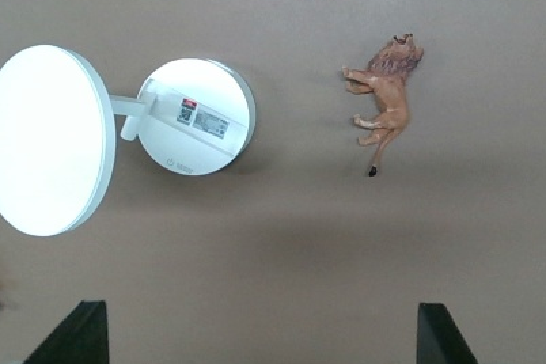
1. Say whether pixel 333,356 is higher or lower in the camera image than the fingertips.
lower
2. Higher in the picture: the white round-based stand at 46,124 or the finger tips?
the white round-based stand at 46,124
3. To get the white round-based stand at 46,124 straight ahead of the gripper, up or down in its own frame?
up
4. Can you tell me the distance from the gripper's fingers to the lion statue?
38.5 centimeters
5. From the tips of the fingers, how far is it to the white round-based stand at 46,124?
21.6 centimeters
